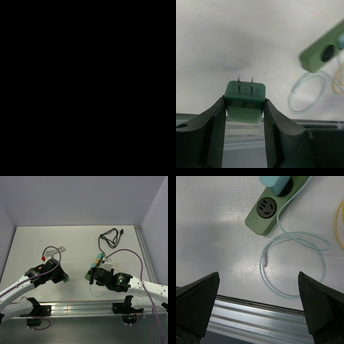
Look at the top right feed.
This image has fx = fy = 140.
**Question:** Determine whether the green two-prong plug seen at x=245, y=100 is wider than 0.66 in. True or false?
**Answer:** True

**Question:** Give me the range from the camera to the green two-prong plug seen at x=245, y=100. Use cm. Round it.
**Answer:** Roughly 14 cm.

